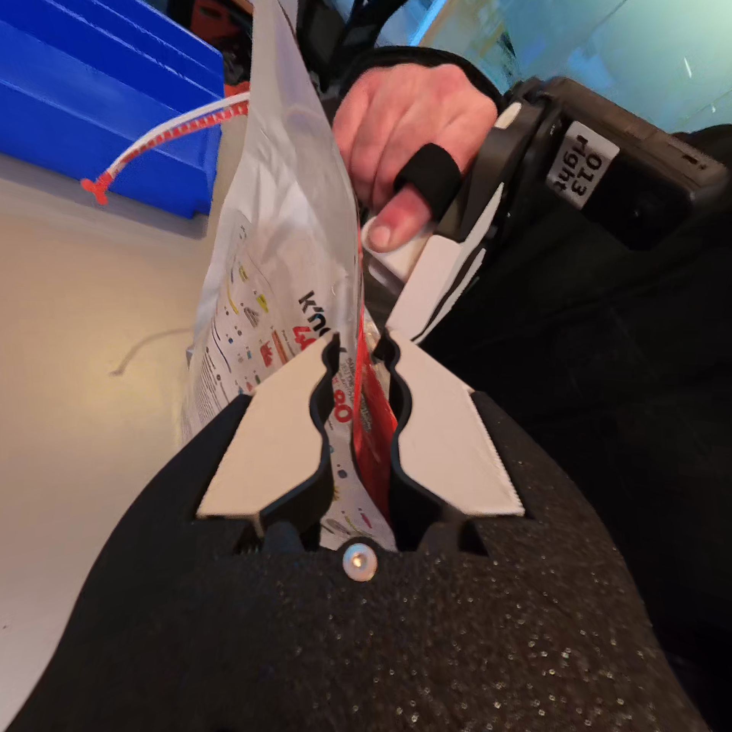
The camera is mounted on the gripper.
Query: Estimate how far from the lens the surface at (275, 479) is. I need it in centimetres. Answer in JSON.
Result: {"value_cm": 6.9}
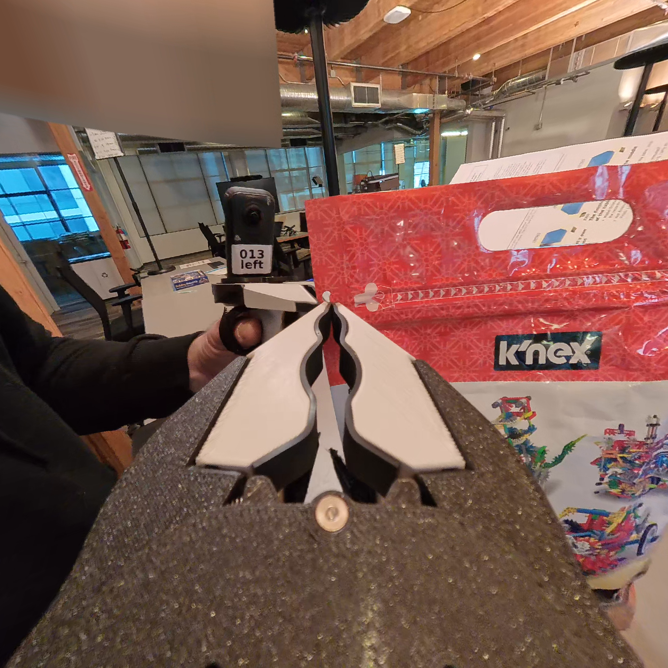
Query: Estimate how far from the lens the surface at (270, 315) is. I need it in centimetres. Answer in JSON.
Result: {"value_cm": 19.9}
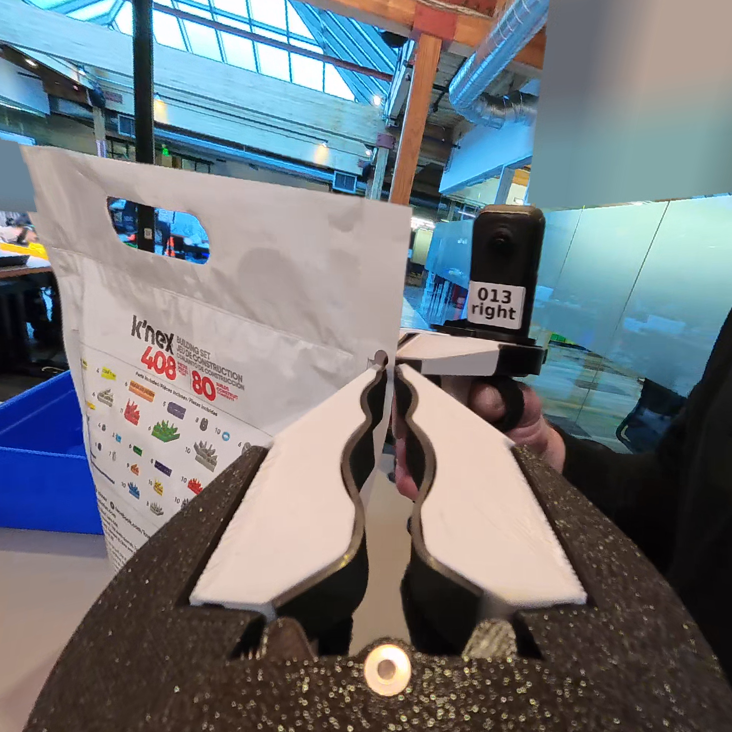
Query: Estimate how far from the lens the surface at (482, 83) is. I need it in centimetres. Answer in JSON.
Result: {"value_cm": 347.7}
